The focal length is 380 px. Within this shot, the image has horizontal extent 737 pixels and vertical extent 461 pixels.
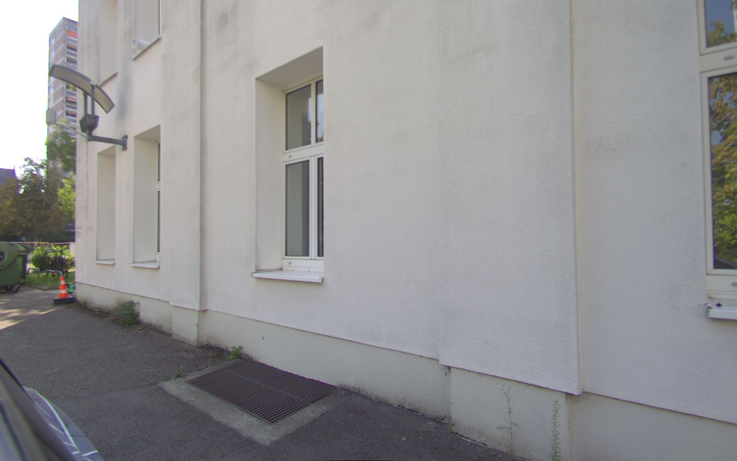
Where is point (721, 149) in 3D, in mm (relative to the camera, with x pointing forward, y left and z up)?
(1914, -1791, 385)

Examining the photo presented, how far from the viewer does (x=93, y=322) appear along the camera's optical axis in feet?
24.8

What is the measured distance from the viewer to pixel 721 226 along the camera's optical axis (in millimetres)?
1905

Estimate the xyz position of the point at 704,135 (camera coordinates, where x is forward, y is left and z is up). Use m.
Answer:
(1.94, -1.73, 0.46)

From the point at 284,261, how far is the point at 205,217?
4.45 ft

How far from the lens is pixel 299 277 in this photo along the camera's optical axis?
14.6ft

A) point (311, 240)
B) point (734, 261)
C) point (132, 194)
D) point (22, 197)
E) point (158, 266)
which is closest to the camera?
point (734, 261)

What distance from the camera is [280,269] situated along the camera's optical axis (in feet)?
15.4

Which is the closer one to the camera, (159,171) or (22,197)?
(159,171)

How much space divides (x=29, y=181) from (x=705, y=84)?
205 ft

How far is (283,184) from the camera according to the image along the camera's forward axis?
474 centimetres

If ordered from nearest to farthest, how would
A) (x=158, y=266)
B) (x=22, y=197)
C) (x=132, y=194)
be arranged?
(x=158, y=266)
(x=132, y=194)
(x=22, y=197)

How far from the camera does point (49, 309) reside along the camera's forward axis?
866 centimetres

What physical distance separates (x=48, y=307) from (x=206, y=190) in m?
7.53

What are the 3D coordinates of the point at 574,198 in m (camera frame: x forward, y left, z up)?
(2.26, -1.25, 0.18)

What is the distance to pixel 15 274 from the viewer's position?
10904 millimetres

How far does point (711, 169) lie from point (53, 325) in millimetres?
9535

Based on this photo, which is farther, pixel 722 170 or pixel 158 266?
pixel 158 266

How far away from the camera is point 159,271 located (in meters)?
6.82

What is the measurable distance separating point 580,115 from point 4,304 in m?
13.4

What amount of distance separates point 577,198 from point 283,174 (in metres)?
3.38

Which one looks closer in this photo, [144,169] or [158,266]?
[158,266]

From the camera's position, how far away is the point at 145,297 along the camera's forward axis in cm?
631
